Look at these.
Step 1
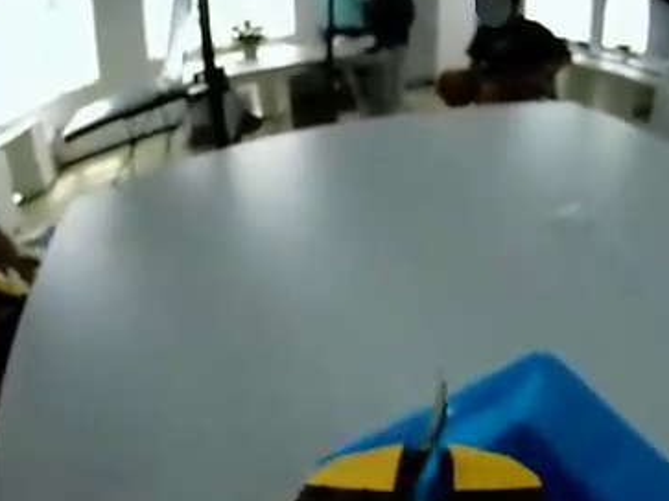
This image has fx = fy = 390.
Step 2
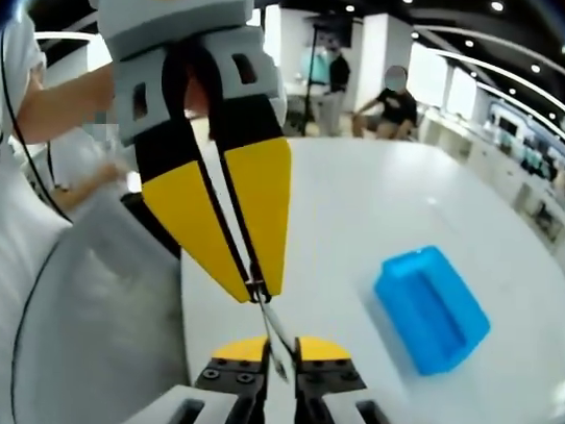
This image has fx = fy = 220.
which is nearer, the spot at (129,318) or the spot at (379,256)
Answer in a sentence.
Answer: In the comparison between the spot at (129,318) and the spot at (379,256), the closer to the camera is the spot at (129,318).
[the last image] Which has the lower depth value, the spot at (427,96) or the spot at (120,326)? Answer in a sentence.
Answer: Comparing how far the spot at (427,96) and the spot at (120,326) are from the camera, the nearer is the spot at (120,326).
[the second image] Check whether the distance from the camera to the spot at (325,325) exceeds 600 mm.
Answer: no
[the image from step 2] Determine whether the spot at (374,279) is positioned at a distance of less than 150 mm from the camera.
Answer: no
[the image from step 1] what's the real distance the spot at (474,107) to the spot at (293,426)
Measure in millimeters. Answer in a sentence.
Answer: The spot at (293,426) lies at a distance from the spot at (474,107) of about 782 mm.
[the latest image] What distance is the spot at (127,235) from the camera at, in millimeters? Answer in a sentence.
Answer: The z-distance from the camera to the spot at (127,235) is 241 mm.
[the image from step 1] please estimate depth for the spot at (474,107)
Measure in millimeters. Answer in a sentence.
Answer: In camera coordinates, the spot at (474,107) has a depth of 784 mm.
